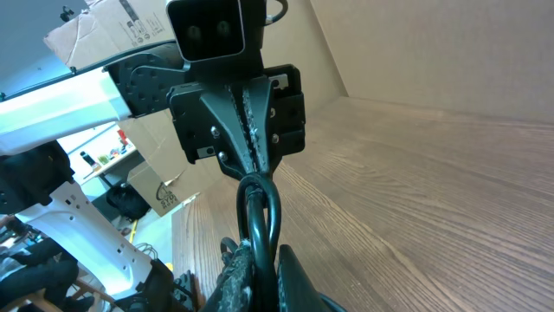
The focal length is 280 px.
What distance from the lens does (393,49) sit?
75.8 centimetres

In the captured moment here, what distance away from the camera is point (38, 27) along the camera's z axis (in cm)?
291.0

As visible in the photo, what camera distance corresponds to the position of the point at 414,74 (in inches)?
29.18

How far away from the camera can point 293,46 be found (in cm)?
105.9

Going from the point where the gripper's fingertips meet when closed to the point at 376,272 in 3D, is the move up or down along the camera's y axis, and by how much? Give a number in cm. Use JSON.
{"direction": "down", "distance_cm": 15.3}

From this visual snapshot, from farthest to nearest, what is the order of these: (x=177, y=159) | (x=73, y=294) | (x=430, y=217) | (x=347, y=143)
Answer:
(x=73, y=294)
(x=177, y=159)
(x=347, y=143)
(x=430, y=217)

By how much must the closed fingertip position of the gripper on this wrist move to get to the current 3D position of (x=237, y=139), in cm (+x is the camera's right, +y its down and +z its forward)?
(-2.1, -4.3, 6.7)

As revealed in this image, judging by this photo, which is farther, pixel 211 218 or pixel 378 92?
pixel 378 92

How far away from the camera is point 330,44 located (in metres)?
1.033

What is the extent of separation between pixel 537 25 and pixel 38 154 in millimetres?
765

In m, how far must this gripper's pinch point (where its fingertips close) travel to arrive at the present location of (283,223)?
0.586

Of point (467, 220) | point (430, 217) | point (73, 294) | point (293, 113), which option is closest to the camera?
point (293, 113)

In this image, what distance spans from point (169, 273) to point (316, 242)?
282mm

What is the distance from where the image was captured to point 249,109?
17.7 centimetres

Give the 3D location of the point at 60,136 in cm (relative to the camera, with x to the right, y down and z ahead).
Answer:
(-24.9, -2.1, 32.3)

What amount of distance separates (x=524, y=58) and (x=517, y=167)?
0.635 feet

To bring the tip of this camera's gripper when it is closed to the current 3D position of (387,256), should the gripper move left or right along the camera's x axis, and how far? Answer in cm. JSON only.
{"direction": "right", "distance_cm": 18.5}

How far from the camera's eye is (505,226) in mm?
403

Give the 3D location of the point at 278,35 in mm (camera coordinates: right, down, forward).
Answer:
(13, -436, 1032)

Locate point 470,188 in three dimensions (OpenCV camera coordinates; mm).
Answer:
(341, 59, 485)

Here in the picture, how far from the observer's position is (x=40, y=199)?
1.177 feet

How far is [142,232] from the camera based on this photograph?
3.271 meters

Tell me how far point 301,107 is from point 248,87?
0.052m

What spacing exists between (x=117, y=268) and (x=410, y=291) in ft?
1.431

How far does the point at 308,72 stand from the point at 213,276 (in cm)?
80.8

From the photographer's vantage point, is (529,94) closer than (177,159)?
Yes

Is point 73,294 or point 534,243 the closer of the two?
point 534,243
